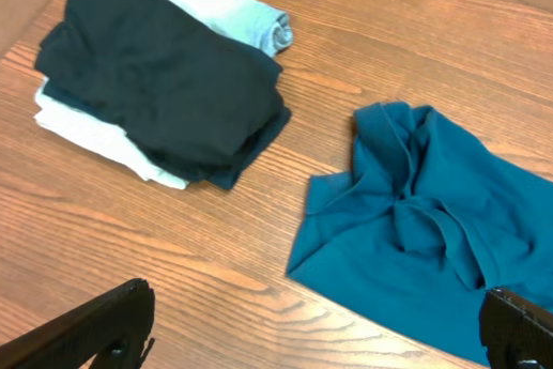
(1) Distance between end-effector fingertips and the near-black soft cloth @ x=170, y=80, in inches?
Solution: 14 inches
